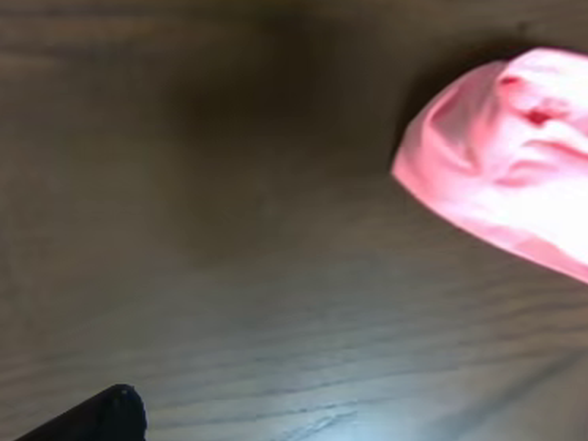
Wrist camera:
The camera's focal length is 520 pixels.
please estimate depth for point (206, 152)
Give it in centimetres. 24.1 centimetres
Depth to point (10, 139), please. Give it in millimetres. 241 millimetres
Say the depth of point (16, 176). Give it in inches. 9.4 inches
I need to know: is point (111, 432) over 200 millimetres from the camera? Nope
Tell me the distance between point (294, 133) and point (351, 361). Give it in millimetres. 109 millimetres
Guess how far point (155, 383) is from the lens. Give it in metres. 0.235 metres
